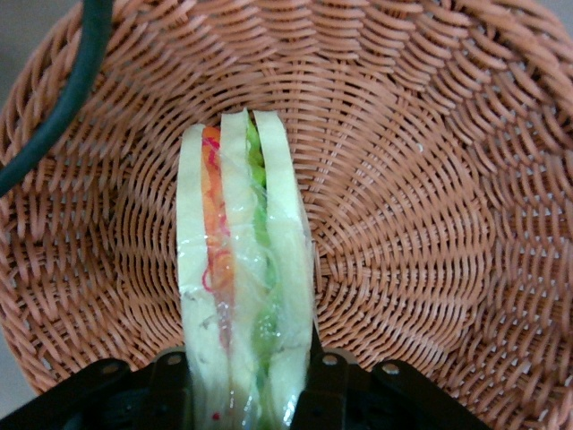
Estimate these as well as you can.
I want to know how far the reddish-brown wicker basket seen at <430, 225> is from the camera. Tell me briefly.
Close to 18.2 centimetres.
I want to know how far pixel <395, 383> is from the camera. Tell me briefly.
Close to 10.2 centimetres.
I want to know how far the sandwich seen at <242, 269> is from the camera. Tell me briefly.
Close to 11.9 centimetres.
I want to know how far pixel <241, 104> is from the camera. Tell me briefly.
Close to 17.9 centimetres.
